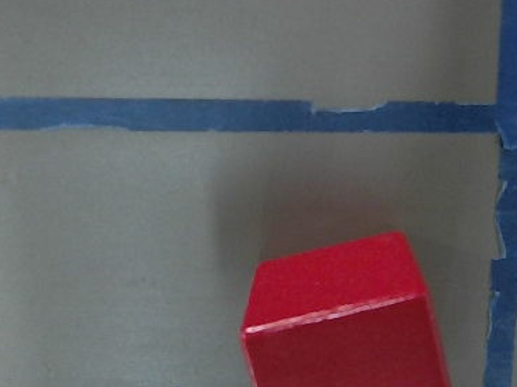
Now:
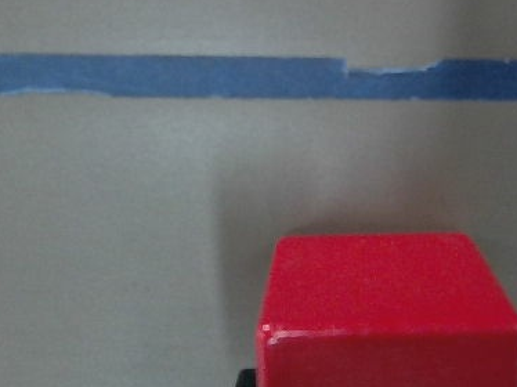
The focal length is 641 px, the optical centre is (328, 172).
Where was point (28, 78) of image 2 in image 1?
[63, 116]
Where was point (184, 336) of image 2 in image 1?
[185, 321]
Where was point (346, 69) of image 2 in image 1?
[313, 109]
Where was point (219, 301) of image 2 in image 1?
[213, 293]
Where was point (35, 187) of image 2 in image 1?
[66, 202]
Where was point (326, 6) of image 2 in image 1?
[298, 61]
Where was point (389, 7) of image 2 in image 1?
[345, 62]
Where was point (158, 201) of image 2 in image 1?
[165, 212]
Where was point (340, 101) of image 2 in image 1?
[309, 134]
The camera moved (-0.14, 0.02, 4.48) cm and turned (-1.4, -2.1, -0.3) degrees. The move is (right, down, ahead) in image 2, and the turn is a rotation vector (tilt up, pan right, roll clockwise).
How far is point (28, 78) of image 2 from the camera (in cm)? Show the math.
Match in image 1: (63, 116)
Lens distortion: small
Without the rotation = (63, 116) rotated by (1.4, 2.1, 0.3) degrees = (90, 100)
Shift in x = 90 - 28 = 62 px
Pixels from centre = 90 - 328 = -238 px
Depth = (focal length × move right - pixels from centre × move ahead) / shift = (641 × (-0.14) - (-238) × 4.48) / 62 = (-89.74 - (-1066.24)) / 62 = 976.5 / 62 = 15.8 cm
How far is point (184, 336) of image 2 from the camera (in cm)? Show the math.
Match in image 1: (185, 321)
Lens distortion: small
Without the rotation = (185, 321) rotated by (1.4, 2.1, 0.3) degrees = (209, 303)
Shift in y = 303 - 336 = -33 px
Pixels from centre = 303 - 172 = 131 px
Depth = (focal length × move down - pixels from centre × move ahead) / shift = (641 × 0.02 - 131 × 4.48) / (-33) = (12.82 - 586.88) / (-33) = -574.06 / (-33) = 17.4 cm
